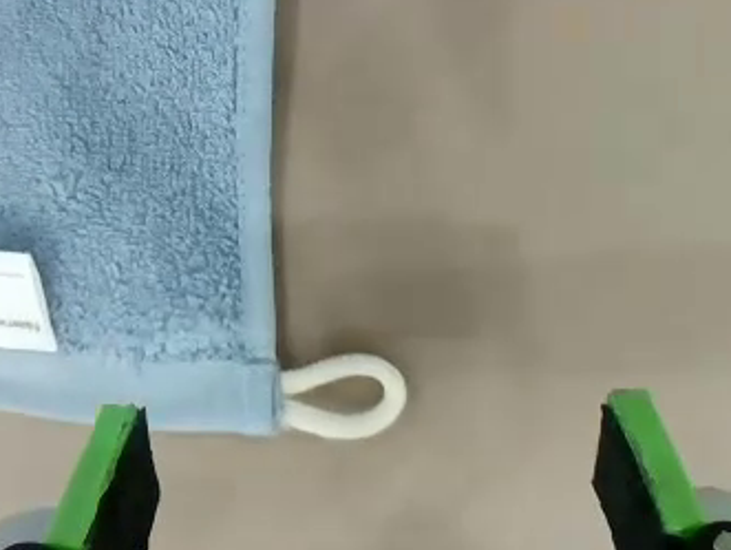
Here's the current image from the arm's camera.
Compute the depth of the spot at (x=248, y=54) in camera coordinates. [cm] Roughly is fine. 17 cm
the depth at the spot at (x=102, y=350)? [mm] 193 mm
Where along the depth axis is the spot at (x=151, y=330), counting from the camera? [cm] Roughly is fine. 19 cm
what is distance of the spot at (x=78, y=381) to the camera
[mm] 197 mm
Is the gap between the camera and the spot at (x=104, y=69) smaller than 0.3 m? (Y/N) Y
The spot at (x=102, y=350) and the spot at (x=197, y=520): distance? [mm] 59 mm
